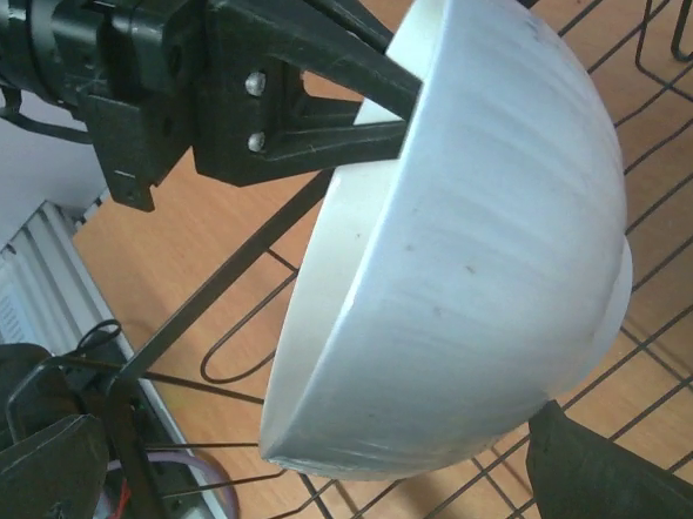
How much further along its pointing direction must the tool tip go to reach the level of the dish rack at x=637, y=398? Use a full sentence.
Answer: Along the gripper's pointing direction, the dish rack at x=637, y=398 lies ahead of the fingertips by 14.1 cm.
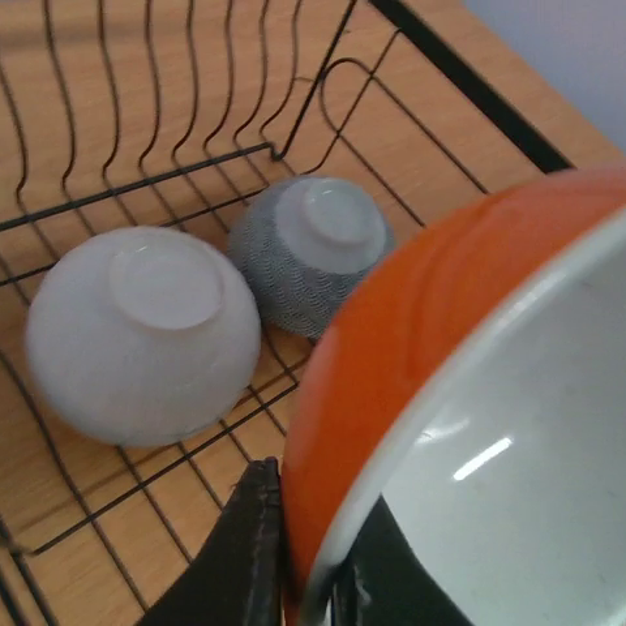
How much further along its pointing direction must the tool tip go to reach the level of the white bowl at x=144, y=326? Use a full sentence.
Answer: Along the gripper's pointing direction, the white bowl at x=144, y=326 lies ahead of the fingertips by 12.1 cm.
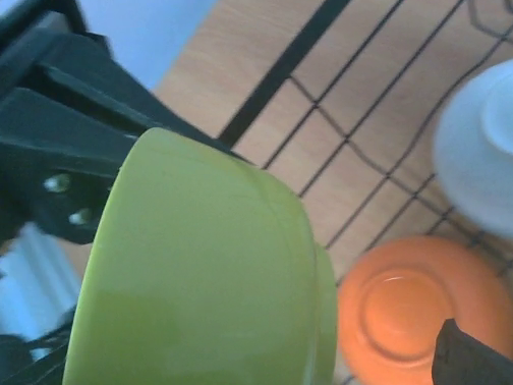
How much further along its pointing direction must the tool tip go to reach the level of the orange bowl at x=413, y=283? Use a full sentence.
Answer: Along the gripper's pointing direction, the orange bowl at x=413, y=283 lies ahead of the fingertips by 11.6 cm.
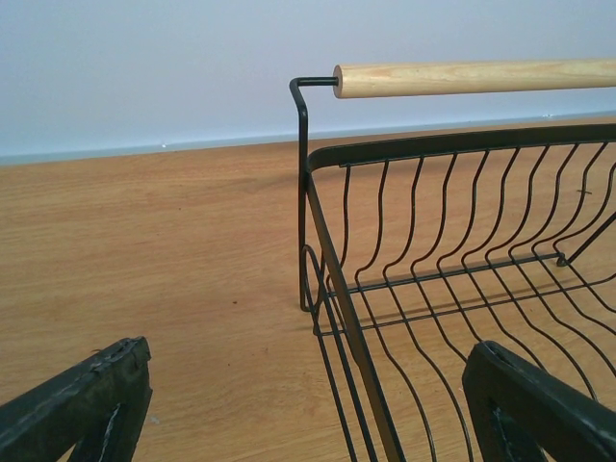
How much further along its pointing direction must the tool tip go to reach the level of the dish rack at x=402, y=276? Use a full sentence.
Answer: Along the gripper's pointing direction, the dish rack at x=402, y=276 lies ahead of the fingertips by 23.7 cm.
